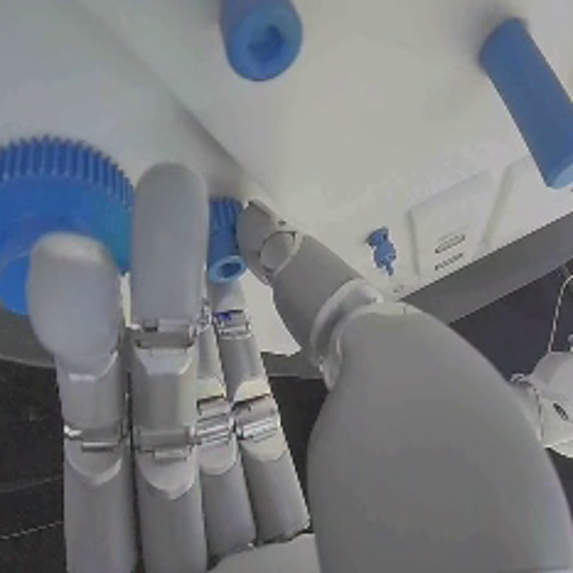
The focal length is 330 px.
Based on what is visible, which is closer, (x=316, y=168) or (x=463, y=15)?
(x=463, y=15)

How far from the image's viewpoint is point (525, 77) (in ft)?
0.219

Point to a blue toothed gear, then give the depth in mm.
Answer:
(40,202), 78 mm

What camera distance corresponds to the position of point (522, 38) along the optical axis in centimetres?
6.7

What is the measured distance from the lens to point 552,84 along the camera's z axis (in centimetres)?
6.3

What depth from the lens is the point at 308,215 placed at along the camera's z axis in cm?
13.6

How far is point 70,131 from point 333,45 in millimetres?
71

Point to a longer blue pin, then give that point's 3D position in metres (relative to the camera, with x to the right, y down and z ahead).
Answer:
(537, 99), at (0.062, -0.040, 0.065)

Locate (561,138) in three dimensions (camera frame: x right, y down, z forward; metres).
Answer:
(0.065, -0.031, 0.061)

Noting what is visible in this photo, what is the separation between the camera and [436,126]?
110 millimetres

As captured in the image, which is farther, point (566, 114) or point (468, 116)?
point (468, 116)

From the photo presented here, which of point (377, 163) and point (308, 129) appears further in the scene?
point (377, 163)

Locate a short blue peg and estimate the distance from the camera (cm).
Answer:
(256,23), 4.6 cm

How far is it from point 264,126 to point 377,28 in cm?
3.6

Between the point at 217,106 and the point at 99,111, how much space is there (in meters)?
0.034

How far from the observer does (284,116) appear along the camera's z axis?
0.087 meters

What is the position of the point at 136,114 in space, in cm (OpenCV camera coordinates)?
(-4.2, -3.9, 8.4)

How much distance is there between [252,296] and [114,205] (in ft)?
0.387

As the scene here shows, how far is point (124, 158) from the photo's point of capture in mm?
95

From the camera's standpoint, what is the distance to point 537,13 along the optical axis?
0.223ft
